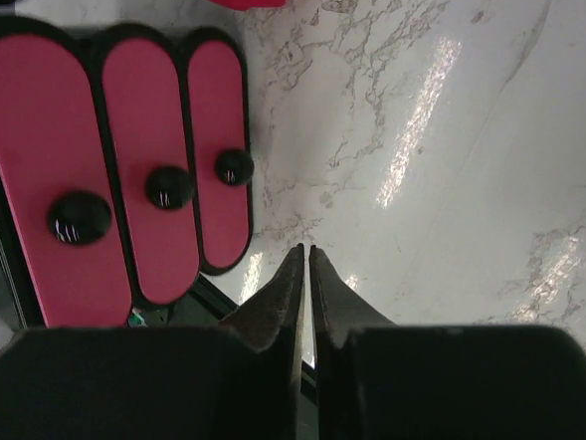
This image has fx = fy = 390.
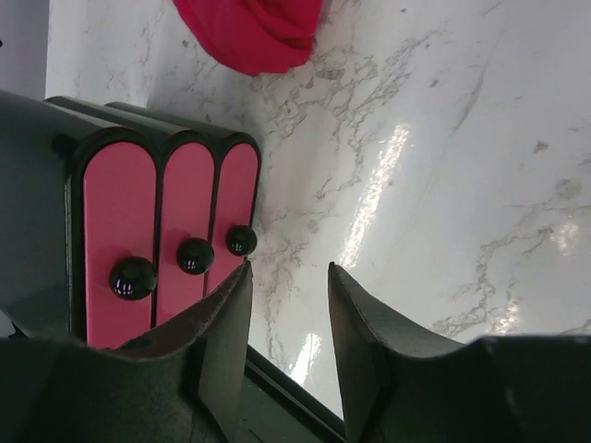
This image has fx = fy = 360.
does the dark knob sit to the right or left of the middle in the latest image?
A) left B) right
A
